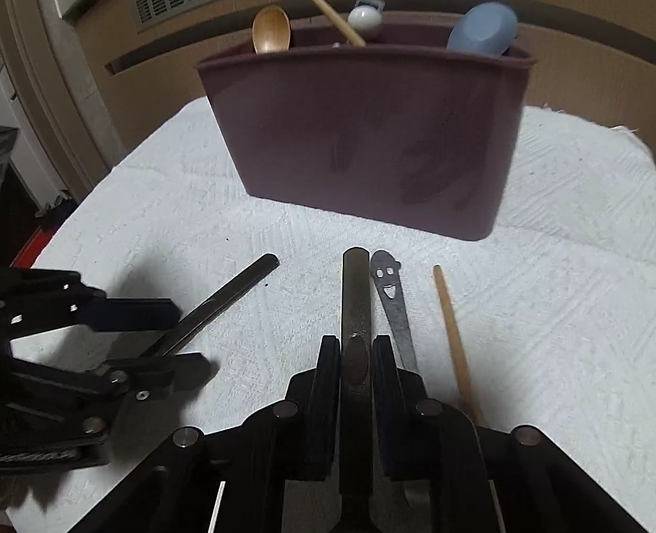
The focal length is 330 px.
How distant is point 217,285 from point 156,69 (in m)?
0.458

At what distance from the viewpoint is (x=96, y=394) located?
0.091 metres

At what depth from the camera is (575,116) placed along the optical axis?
0.246 m

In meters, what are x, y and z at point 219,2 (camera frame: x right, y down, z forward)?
(-0.147, -0.332, 0.296)

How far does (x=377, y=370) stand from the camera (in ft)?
0.324

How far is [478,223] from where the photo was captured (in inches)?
6.40

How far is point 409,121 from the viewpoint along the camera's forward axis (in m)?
0.133

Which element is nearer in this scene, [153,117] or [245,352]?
[245,352]

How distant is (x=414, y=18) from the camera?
10.05 inches

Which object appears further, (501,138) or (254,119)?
(254,119)

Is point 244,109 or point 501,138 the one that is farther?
point 244,109

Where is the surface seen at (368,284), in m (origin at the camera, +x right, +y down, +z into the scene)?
(0.019, 0.009, 0.156)

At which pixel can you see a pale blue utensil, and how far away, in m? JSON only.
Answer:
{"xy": [483, 30], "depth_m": 0.126}

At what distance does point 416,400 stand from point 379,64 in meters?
0.127

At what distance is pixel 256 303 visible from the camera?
174 millimetres

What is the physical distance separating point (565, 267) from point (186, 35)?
524mm

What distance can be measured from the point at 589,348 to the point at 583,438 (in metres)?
0.046

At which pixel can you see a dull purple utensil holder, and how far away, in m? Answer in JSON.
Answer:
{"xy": [372, 136], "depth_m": 0.149}

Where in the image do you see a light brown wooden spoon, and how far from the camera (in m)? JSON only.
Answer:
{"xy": [272, 30], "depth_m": 0.185}

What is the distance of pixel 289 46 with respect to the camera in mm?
189
